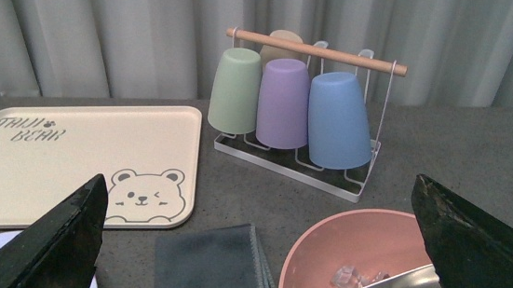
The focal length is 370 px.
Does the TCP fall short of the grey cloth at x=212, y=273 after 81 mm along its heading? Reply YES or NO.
YES.
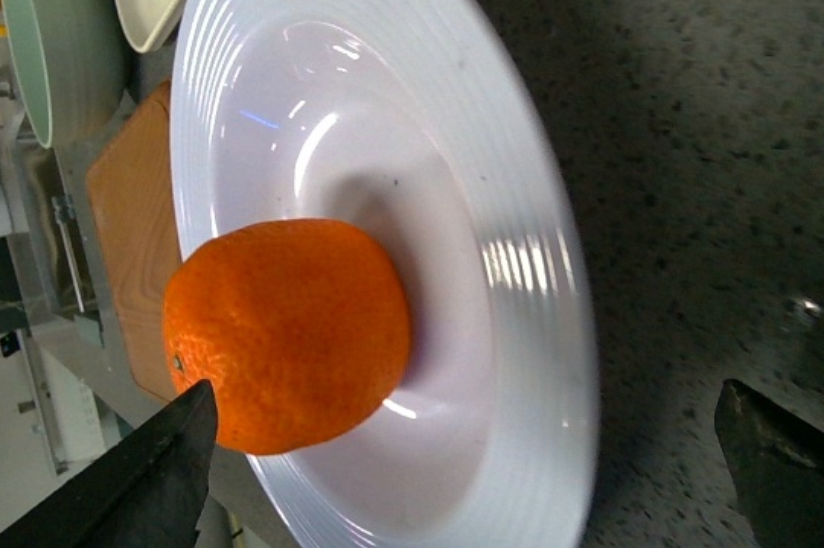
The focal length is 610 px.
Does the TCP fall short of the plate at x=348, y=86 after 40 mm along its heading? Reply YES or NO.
YES.
